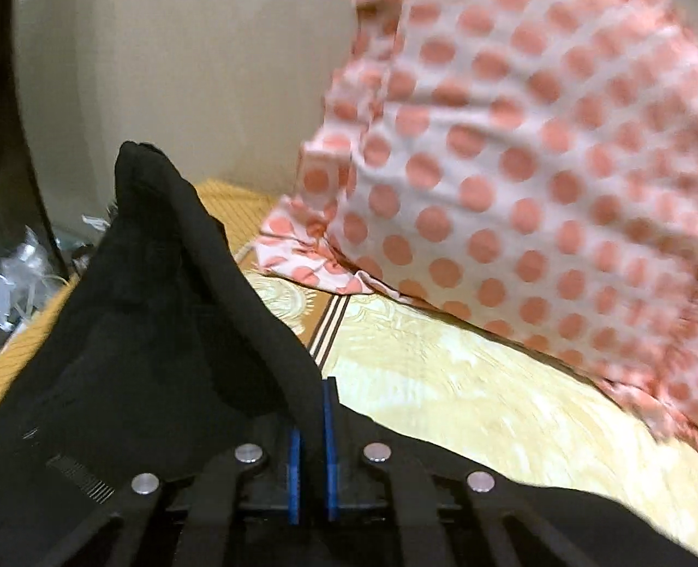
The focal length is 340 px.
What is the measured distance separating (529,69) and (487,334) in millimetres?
239

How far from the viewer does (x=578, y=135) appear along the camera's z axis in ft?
0.65

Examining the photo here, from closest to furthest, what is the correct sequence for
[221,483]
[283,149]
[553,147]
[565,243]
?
[221,483] < [553,147] < [565,243] < [283,149]

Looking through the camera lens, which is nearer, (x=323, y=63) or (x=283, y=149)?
(x=323, y=63)

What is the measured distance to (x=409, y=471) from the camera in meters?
0.07

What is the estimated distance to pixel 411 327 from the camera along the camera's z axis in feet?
0.96

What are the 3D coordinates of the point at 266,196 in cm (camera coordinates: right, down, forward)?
(-10.2, -11.0, 40.3)

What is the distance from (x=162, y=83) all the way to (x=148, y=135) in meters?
0.10

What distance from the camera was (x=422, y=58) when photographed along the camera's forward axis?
8.69 inches

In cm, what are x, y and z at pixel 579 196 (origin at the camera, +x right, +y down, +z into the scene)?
(18.5, -7.2, 21.6)

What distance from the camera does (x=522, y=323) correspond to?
27.2 cm

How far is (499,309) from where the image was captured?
272 millimetres

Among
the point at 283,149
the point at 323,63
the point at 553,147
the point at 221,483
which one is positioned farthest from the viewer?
the point at 283,149

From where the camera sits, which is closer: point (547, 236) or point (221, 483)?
point (221, 483)

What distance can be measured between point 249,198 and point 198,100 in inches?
6.72

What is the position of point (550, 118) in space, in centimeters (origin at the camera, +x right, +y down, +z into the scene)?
(15.8, -12.8, 20.2)

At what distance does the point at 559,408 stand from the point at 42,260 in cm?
77.5

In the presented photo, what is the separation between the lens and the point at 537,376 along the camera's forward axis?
10.89 inches

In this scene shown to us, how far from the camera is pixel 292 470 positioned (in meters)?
0.07

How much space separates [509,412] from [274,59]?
1.441 ft

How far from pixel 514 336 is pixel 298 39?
385 millimetres

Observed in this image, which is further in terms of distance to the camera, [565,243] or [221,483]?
[565,243]

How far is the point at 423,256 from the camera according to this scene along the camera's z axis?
0.893 ft
